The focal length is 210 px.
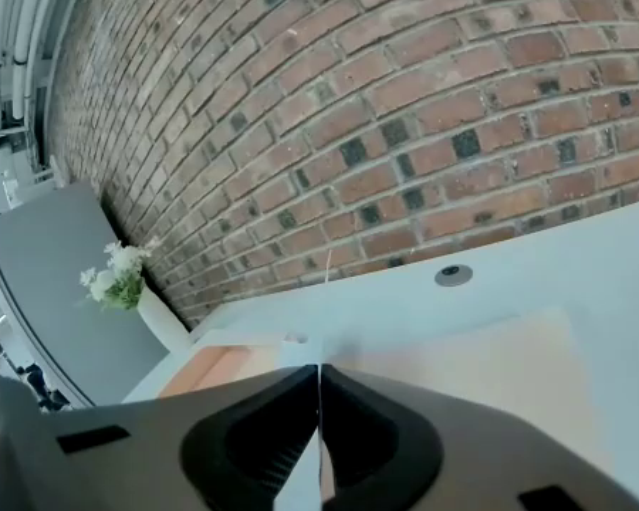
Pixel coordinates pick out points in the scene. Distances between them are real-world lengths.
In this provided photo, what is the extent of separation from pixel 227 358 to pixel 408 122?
523mm

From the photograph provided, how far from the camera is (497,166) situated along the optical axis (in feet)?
0.92

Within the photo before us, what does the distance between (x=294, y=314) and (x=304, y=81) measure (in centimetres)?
45.5

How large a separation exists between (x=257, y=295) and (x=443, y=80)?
67.6 cm

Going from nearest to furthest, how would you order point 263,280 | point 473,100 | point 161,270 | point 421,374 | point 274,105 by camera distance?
point 421,374 < point 473,100 < point 274,105 < point 263,280 < point 161,270

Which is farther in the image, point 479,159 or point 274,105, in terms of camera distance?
point 274,105

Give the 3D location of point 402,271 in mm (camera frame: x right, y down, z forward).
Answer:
(158, 30, 391)

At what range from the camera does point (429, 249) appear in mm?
391

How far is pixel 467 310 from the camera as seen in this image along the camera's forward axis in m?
0.24

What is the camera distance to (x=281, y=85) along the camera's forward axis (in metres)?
0.34

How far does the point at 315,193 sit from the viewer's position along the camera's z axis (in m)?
0.42

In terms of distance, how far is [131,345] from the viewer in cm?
66.4

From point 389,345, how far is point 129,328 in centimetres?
98.7

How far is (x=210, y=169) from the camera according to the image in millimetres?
485

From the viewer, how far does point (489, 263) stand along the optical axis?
0.29 m

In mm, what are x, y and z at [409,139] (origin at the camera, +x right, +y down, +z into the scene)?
(149, -193, 318)

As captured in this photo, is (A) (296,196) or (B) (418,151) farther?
(A) (296,196)

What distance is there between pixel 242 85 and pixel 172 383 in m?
0.57

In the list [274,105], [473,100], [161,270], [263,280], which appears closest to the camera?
[473,100]

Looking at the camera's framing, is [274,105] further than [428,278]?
Yes

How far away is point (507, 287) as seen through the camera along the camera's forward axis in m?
0.23

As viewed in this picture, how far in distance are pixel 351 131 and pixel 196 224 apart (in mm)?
510

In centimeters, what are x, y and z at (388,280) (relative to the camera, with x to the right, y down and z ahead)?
(13.0, 4.6, 39.2)
